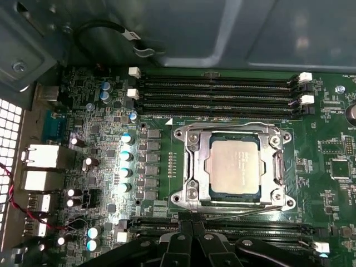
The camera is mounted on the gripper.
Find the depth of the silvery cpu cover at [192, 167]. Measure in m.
It's roughly 0.184 m from the lens.
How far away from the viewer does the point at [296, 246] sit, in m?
Roughly 0.171 m from the viewpoint.
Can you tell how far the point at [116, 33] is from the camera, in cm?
Close to 16.3 cm.
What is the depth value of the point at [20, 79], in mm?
Approximately 144 mm.
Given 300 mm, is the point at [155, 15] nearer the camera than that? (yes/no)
yes
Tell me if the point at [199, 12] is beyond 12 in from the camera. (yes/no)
no
